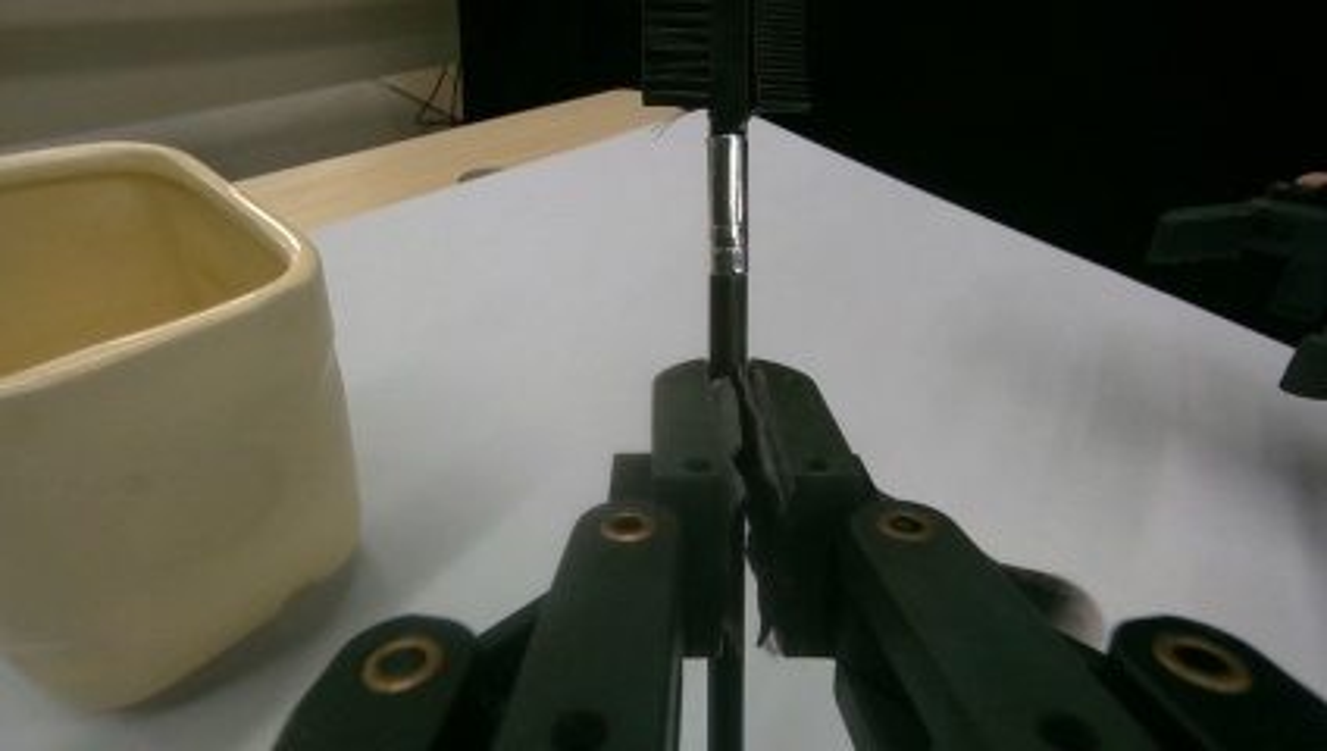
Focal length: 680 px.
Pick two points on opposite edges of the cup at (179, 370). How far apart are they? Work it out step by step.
Real size ~ 13.3 cm
Opposite edges: (179, 154), (179, 677)
Apparent size = 677 - 154 = 523 px
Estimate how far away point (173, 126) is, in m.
1.263
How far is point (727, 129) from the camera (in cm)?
9.4
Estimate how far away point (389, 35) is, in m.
1.541
